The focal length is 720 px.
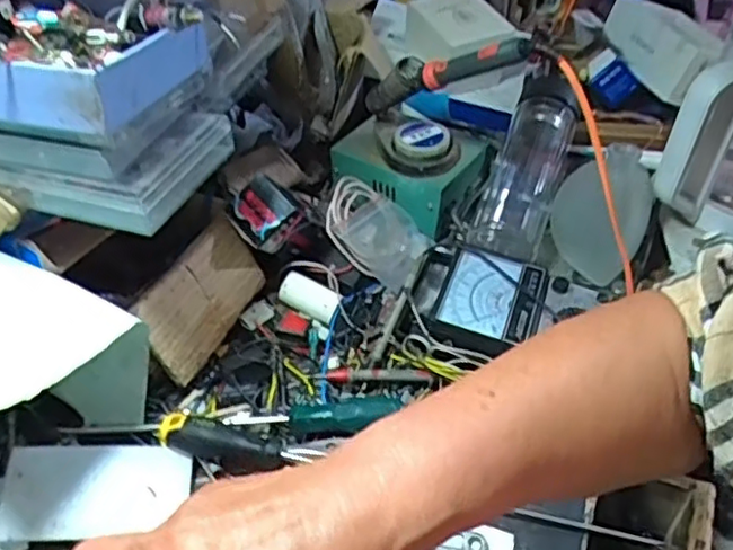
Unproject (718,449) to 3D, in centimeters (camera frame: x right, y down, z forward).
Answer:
(15.5, 7.7, 31.6)

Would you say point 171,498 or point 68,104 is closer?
point 68,104

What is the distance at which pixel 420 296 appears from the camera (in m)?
0.694

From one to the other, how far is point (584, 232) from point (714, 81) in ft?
0.562

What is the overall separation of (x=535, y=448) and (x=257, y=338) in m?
0.388

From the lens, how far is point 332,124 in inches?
30.76

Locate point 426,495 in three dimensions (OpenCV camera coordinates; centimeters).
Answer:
(2.4, 8.7, 28.3)

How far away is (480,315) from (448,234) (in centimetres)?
13.9

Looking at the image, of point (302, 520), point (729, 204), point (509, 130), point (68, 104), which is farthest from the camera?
point (509, 130)

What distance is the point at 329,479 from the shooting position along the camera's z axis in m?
0.292

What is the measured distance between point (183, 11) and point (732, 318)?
36.9 cm

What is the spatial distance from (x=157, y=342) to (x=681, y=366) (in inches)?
15.40

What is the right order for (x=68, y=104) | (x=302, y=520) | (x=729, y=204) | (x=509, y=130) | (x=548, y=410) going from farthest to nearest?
(x=509, y=130), (x=729, y=204), (x=68, y=104), (x=548, y=410), (x=302, y=520)

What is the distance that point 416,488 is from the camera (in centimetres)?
28.4

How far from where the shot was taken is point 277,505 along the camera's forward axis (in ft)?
0.930

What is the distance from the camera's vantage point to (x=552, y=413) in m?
0.309

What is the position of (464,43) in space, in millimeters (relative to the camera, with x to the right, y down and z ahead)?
(105, -250, 774)

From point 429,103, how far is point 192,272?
0.329 m

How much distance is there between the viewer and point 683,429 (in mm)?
336

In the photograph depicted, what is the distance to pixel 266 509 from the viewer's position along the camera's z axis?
0.282 meters

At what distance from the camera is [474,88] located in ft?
2.782
